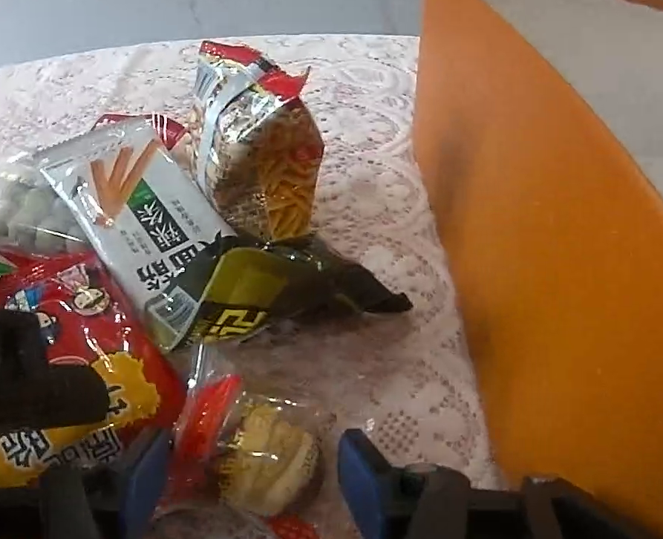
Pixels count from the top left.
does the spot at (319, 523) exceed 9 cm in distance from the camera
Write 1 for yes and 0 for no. 1
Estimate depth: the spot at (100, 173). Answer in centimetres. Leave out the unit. 23.9
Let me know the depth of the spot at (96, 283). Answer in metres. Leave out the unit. 0.200
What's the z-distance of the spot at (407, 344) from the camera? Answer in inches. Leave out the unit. 8.6
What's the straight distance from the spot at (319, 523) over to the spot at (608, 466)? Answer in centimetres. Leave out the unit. 9.2
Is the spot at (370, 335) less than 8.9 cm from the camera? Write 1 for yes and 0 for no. 0
